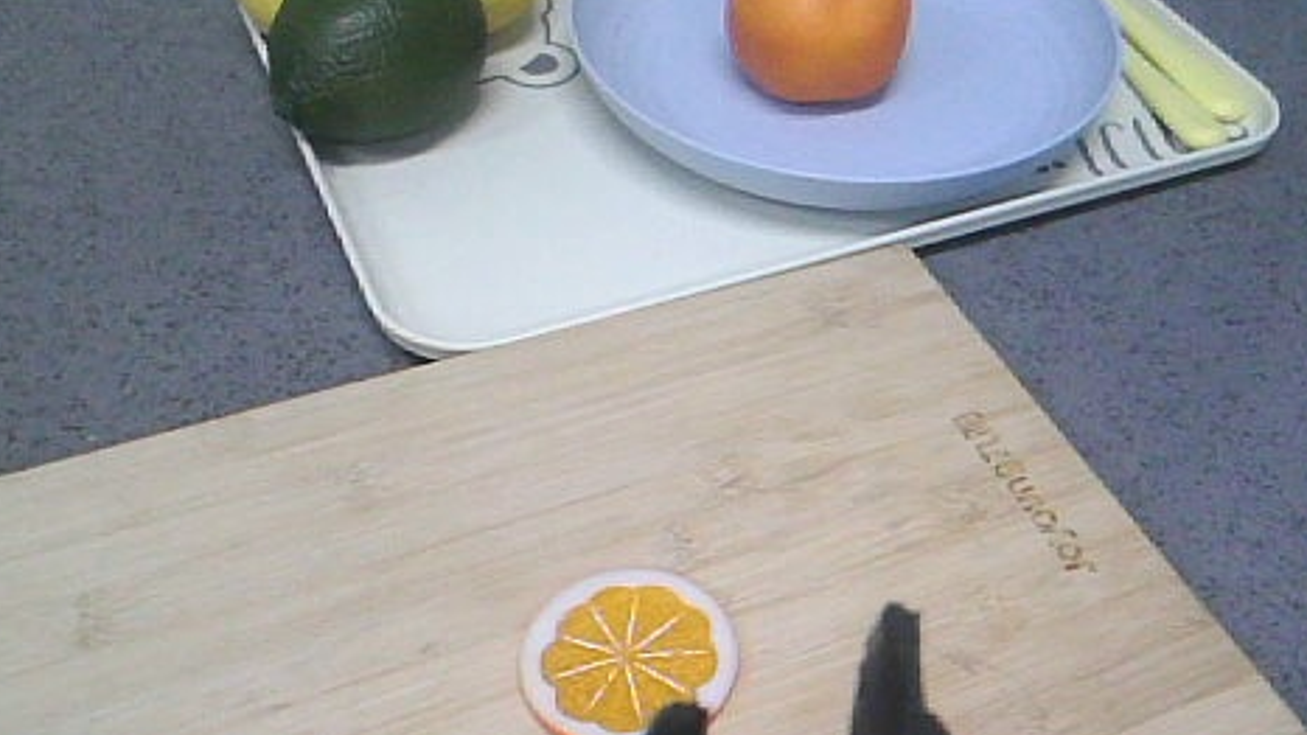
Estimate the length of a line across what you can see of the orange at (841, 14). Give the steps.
True size ≈ 7.1 cm
Opposite edges: (727, 14), (910, 14)
Size in the image = 910 − 727 = 183 px
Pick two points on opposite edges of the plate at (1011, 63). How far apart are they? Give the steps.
True size ≈ 21.9 cm
Opposite edges: (574, 20), (1118, 78)
Size in the image = √((1118 − 574)² + (78 − 20)²) = 547 px
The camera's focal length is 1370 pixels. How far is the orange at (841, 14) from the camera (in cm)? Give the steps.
Depth = focal length × true size ÷ size in the image = 1370 × 7.1 ÷ 183 = 53.2 cm
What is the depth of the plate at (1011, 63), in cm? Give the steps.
Depth = focal length × true size ÷ size in the image = 1370 × 21.9 ÷ 547 = 54.9 cm
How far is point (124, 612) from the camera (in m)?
0.366
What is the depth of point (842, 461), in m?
0.420
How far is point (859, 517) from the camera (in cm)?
40.7
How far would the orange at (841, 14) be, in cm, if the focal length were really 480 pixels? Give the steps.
Depth = focal length × true size ÷ size in the image = 480 × 7.1 ÷ 183 = 18.6 cm
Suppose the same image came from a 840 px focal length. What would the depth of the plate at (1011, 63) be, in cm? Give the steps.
Depth = focal length × true size ÷ size in the image = 840 × 21.9 ÷ 547 = 33.6 cm
